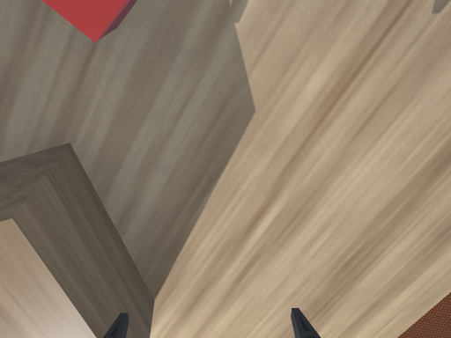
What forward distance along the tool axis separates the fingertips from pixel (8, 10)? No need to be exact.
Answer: I'd say 4 centimeters.
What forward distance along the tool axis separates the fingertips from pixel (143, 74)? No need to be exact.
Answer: I'd say 4 centimeters.
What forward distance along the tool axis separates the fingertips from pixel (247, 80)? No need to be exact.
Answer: I'd say 4 centimeters.
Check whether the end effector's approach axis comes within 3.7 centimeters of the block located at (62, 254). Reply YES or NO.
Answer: NO.
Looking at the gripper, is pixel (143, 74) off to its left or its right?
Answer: left
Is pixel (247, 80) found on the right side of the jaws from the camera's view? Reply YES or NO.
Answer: YES.
